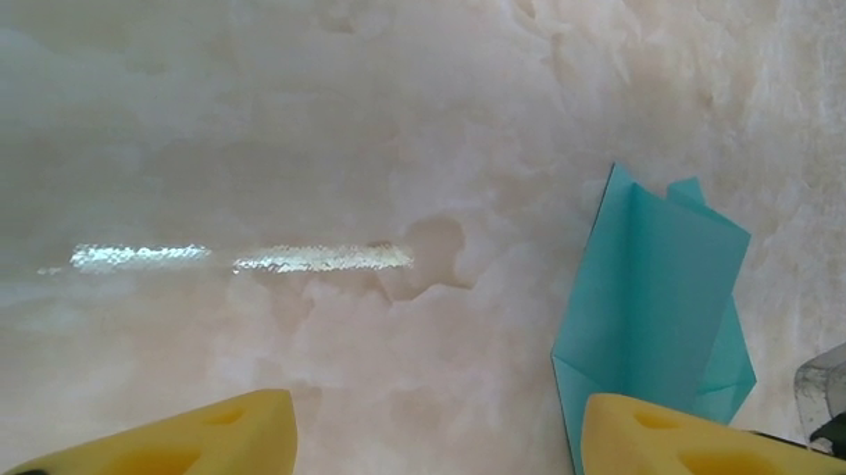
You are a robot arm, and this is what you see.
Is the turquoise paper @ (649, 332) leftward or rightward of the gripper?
right
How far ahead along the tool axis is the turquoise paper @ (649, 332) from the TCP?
About 5.1 in, forward only.
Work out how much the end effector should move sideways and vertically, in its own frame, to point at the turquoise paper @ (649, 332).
Move 3.7 in to the right and 3.2 in down.
